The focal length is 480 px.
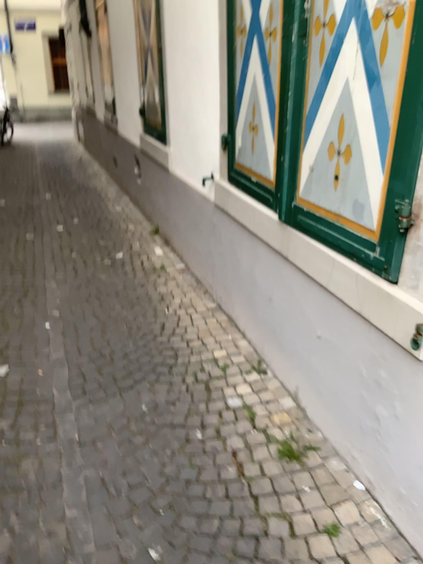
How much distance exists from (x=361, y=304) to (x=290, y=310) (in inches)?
22.5

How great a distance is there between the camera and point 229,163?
8.83ft

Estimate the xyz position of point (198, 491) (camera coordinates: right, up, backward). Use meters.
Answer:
(-0.05, -0.81, -1.83)

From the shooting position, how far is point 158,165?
4387mm

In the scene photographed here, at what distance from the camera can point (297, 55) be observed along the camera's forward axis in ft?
5.96

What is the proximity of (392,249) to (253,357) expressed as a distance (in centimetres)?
132

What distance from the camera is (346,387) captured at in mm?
1820

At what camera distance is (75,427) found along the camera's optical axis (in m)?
2.20

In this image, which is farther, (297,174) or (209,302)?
(209,302)

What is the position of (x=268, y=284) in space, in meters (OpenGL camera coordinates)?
(0.28, -0.02, -2.39)

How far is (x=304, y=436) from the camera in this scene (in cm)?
206

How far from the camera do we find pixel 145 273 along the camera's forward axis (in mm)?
3887

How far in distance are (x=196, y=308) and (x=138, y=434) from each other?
121cm

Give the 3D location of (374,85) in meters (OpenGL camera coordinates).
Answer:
(0.49, 0.59, -1.44)

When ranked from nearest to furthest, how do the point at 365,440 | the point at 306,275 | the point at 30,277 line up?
1. the point at 365,440
2. the point at 306,275
3. the point at 30,277

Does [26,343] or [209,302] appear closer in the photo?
[26,343]

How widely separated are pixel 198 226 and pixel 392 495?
89.9 inches

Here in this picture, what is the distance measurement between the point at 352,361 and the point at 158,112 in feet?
10.4

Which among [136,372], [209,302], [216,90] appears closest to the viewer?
[136,372]

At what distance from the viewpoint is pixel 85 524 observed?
173 cm

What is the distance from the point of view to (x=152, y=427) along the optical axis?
2186 millimetres

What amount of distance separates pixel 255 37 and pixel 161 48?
201 centimetres

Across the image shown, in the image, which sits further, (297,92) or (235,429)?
(235,429)
